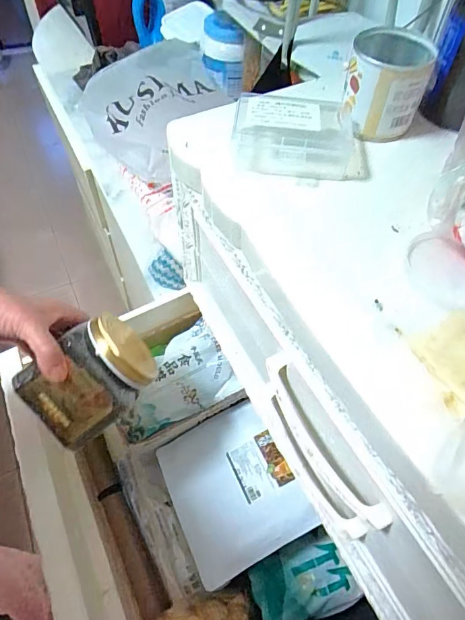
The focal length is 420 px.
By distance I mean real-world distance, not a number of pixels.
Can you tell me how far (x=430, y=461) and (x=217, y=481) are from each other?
33.4 centimetres

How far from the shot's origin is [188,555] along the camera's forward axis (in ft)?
1.821

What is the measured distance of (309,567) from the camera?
0.493 meters

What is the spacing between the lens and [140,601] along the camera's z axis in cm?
51.4

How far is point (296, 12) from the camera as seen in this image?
0.586 metres

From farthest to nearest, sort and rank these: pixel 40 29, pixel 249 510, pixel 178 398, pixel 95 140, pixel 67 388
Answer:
pixel 40 29 → pixel 95 140 → pixel 178 398 → pixel 249 510 → pixel 67 388

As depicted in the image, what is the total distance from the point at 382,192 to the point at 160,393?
0.347 metres

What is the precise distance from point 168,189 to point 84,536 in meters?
0.559

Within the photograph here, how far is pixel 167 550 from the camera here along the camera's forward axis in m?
0.556

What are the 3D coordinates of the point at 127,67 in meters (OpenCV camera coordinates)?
(-0.219, -0.506, 0.877)

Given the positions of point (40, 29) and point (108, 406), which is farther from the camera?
point (40, 29)

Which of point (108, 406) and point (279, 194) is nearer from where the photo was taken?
point (279, 194)

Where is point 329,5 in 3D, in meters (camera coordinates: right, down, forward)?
(0.164, -0.514, 0.707)

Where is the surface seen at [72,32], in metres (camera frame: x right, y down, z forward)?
(-0.499, -0.864, 1.308)

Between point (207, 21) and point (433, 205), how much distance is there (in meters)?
0.823

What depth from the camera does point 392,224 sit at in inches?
12.70

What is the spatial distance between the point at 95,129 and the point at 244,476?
749 mm

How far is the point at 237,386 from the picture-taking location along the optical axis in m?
0.538

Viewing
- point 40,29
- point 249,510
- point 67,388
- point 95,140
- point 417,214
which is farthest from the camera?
point 40,29

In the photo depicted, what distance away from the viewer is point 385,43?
366 millimetres

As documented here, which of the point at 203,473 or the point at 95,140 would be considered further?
the point at 95,140

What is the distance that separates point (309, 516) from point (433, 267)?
0.314 meters

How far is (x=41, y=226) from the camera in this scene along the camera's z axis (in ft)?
5.635
